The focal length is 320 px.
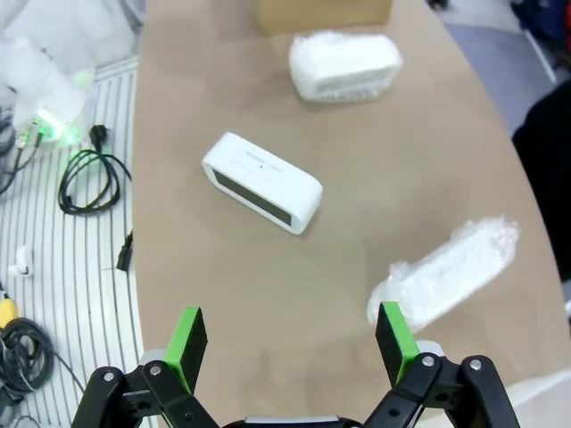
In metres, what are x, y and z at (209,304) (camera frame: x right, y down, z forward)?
(-0.091, 0.099, 0.373)

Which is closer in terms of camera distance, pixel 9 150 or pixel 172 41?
pixel 172 41

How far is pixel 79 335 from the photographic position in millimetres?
483

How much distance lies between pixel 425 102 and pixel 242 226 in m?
0.340

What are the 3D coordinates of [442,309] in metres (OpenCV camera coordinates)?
(0.156, 0.088, 0.289)

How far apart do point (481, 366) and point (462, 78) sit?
54.9cm

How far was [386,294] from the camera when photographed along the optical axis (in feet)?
0.990

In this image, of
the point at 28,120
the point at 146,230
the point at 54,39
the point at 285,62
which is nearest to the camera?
the point at 146,230

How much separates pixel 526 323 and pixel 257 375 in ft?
1.213

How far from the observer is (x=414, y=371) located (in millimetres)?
97

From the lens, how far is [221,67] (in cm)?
48.6

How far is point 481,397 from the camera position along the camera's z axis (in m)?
0.078

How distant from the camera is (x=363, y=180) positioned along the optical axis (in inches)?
16.47

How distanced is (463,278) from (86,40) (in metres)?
1.946

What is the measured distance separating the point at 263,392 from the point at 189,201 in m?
0.256

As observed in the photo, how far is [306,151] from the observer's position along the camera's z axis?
0.434 m

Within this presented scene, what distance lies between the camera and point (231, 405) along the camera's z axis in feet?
1.094

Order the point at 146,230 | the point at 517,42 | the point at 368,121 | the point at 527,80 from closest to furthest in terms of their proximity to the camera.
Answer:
the point at 146,230 → the point at 368,121 → the point at 527,80 → the point at 517,42

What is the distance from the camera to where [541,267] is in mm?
372

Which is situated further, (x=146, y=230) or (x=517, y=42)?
(x=517, y=42)

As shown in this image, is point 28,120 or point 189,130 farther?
point 28,120

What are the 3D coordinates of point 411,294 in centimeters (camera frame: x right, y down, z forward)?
(12.2, 7.2, 29.5)

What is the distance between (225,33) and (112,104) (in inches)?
12.40
